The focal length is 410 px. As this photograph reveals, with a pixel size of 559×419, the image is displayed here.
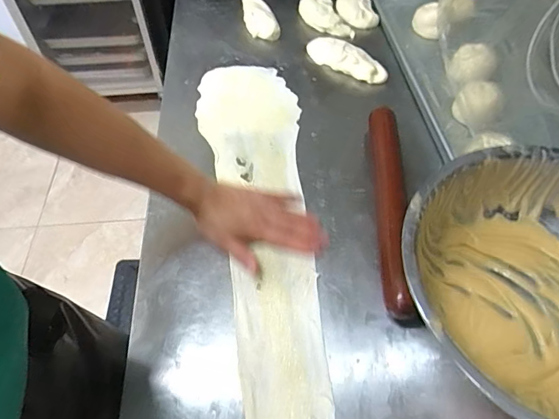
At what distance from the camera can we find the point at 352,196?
0.562 meters

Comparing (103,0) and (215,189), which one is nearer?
(215,189)

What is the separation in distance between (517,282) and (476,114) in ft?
0.908

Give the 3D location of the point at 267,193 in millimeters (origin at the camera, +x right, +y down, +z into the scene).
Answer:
(-15, -21, 544)

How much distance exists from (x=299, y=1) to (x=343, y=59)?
0.247m

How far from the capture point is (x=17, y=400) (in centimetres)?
27.8

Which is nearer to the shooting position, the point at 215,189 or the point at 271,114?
the point at 215,189

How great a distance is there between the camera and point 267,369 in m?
0.422

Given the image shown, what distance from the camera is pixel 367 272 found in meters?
0.492

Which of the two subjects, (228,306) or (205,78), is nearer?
(228,306)

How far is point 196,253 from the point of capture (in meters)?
0.513

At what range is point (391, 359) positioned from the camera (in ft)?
1.431

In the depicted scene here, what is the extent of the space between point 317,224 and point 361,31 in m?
0.493

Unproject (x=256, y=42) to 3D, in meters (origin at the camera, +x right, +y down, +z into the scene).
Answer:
(-0.045, -0.329, 0.811)

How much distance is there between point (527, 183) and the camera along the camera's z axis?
1.648 ft

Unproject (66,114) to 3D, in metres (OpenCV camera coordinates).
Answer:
(-0.197, -0.088, 0.377)

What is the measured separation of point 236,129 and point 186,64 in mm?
222

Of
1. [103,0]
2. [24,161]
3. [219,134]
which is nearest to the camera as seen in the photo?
[219,134]

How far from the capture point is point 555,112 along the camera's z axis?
570 millimetres

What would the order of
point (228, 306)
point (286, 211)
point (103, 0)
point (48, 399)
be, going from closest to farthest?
1. point (48, 399)
2. point (228, 306)
3. point (286, 211)
4. point (103, 0)

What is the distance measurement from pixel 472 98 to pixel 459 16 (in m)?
0.264

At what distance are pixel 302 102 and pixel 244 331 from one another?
0.400 metres

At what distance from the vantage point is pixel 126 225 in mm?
1603
